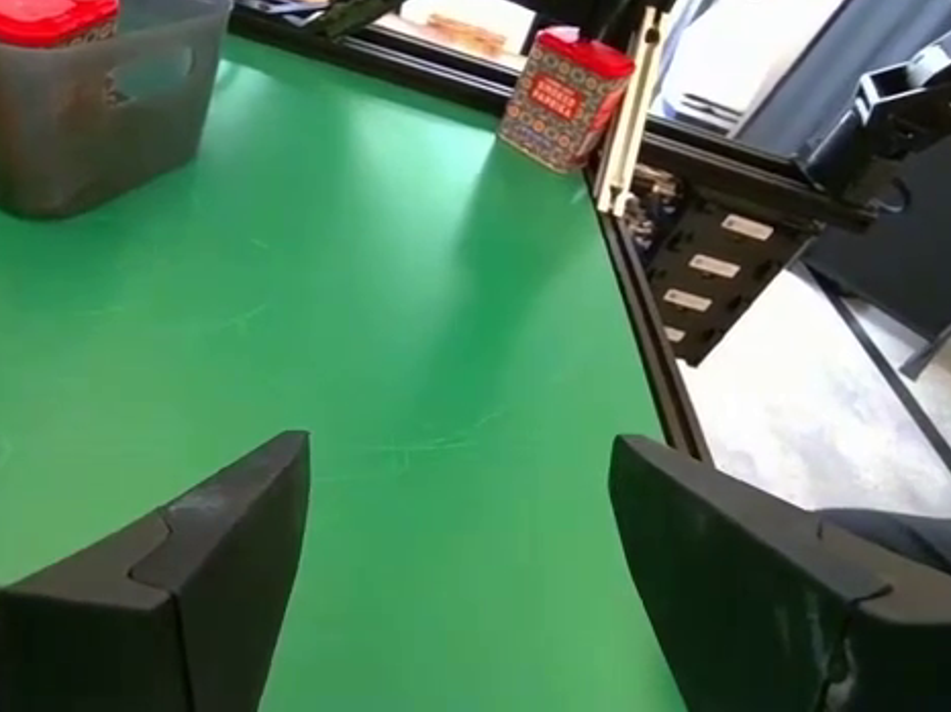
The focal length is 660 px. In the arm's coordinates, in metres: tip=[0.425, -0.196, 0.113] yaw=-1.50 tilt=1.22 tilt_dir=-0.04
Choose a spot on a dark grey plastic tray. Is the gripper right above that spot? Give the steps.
Dark grey plastic tray: pixel (11, 121)
Going straight down, the gripper lands: below the picture
Offset right in the picture ≈ -0.148 m
Offset up in the picture ≈ 0.182 m
Picture right, in the arm's axes = (cos(yaw), sin(yaw)) = (cos(-1.50), sin(-1.50)) = (0.071, -0.997)
Picture up, in the arm's axes = (-sin(yaw), cos(yaw)) = (0.997, 0.071)
Move = offset right × picture right + offset up × picture up = -0.148 × (0.071, -0.997) + 0.182 × (0.997, 0.071) = (0.171, 0.160) m
Target = tip + move = (0.425, -0.196) + (0.171, 0.160) = (0.596, -0.036) m
Distance to move = √(0.171² + 0.160²) = 0.234 m
Lined up (within 0.02 m)? 0.234 ≥ 0.02, so no
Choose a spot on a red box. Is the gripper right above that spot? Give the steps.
Red box: pixel (578, 70)
Going straight down, the gripper lands: below the picture
Offset right in the picture ≈ 0.131 m
Offset up in the picture ≈ 0.391 m
Picture right, in the arm's axes = (cos(yaw), sin(yaw)) = (cos(-1.50), sin(-1.50)) = (0.071, -0.997)
Picture up, in the arm's axes = (-sin(yaw), cos(yaw)) = (0.997, 0.071)
Move = offset right × picture right + offset up × picture up = 0.131 × (0.071, -0.997) + 0.391 × (0.997, 0.071) = (0.399, -0.103) m
Target = tip + move = (0.425, -0.196) + (0.399, -0.103) = (0.824, -0.299) m
Distance to move = √(0.399² + (-0.103)²) = 0.412 m
Lined up (within 0.02 m)? 0.412 ≥ 0.02, so no
